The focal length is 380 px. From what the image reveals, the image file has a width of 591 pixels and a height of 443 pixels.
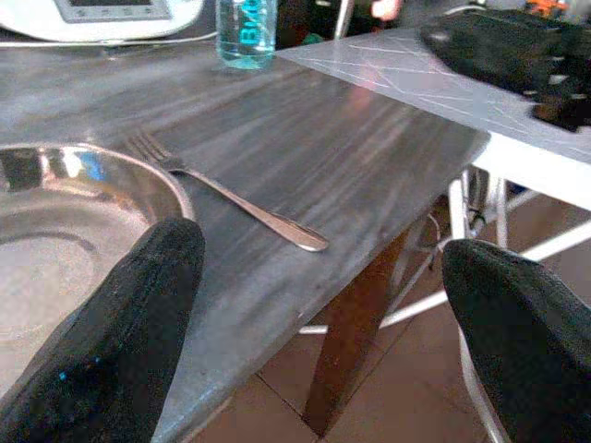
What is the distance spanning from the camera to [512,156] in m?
0.393

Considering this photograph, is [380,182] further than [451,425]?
No

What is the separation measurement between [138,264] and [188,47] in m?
0.478

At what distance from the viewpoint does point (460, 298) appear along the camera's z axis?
0.094 m

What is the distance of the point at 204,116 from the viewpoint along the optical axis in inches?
13.16

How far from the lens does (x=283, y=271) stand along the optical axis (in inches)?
7.78

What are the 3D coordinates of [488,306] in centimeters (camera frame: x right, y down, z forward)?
(4.2, 2.0, 8.2)

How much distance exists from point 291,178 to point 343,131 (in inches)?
4.12

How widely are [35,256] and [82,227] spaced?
0.081 feet

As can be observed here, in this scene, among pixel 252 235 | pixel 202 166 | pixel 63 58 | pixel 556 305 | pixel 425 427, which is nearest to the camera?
pixel 556 305

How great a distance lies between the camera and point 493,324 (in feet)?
0.264

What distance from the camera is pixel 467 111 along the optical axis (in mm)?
428

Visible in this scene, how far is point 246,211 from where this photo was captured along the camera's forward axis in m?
0.231

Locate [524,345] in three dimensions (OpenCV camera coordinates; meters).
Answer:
(0.043, 0.024, 0.070)

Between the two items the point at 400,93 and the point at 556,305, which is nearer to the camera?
the point at 556,305

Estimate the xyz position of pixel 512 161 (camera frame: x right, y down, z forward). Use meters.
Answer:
(0.230, -0.061, 0.398)

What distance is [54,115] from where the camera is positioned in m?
0.299

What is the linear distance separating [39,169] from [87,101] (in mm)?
157

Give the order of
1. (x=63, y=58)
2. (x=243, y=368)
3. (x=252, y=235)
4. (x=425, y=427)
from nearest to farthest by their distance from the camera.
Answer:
(x=243, y=368), (x=252, y=235), (x=63, y=58), (x=425, y=427)

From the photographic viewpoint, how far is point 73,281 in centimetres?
17.1

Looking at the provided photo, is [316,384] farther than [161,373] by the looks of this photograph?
Yes

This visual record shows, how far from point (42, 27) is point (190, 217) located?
0.368 metres

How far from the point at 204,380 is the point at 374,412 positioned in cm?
84.3
